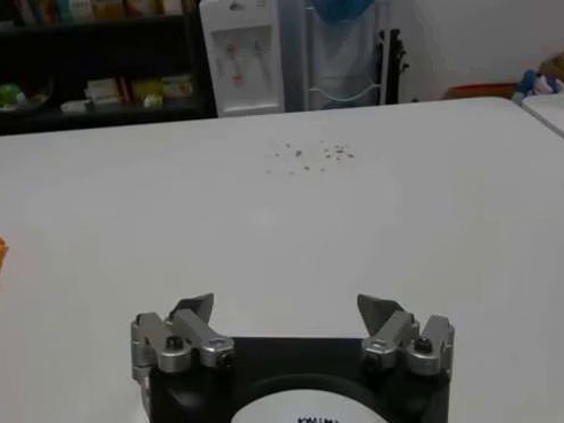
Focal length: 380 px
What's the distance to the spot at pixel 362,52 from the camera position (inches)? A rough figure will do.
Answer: It's 73 in away.
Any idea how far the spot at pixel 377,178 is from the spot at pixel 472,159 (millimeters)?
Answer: Just about 124 mm.
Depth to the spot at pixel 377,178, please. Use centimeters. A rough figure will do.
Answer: I'd say 44 cm.
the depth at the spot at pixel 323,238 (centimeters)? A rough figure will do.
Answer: I'd say 36 cm.
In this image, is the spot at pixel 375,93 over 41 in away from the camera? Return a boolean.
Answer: true
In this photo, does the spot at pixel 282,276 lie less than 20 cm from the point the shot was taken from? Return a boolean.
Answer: false
